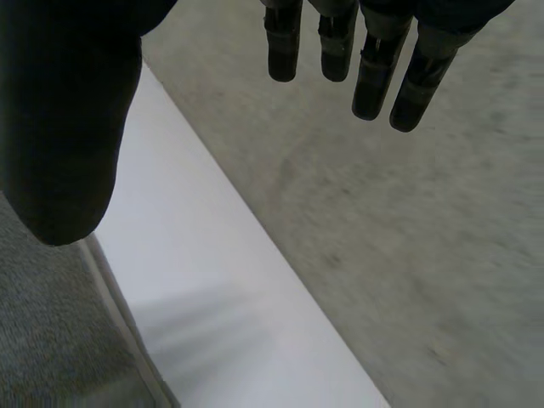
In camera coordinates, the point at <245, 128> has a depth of 68.5 cm.
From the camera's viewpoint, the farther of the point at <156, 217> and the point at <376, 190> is the point at <376, 190>.
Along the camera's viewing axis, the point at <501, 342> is 45.9 cm out.
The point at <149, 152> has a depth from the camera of 54.2 cm.
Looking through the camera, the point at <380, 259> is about 54.4 cm away.
